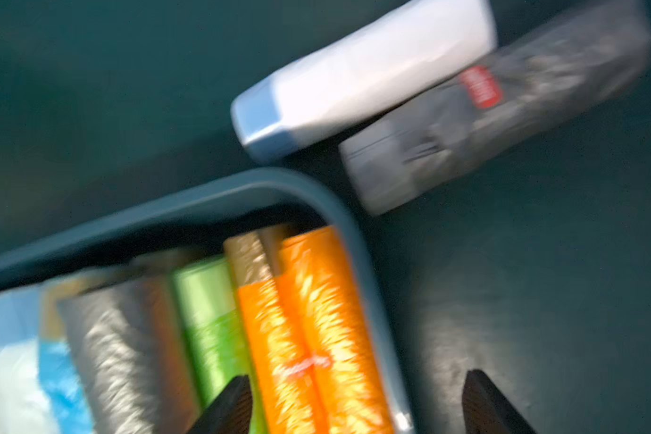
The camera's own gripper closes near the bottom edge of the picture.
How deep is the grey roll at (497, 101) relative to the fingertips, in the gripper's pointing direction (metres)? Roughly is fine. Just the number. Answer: 0.10
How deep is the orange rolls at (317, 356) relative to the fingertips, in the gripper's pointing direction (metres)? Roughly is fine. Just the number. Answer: 0.07
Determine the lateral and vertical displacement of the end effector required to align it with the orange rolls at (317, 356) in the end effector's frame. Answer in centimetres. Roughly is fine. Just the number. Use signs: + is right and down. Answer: [-2, +6]
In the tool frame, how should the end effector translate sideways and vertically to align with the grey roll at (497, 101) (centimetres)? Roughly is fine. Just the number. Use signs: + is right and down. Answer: [+7, -7]
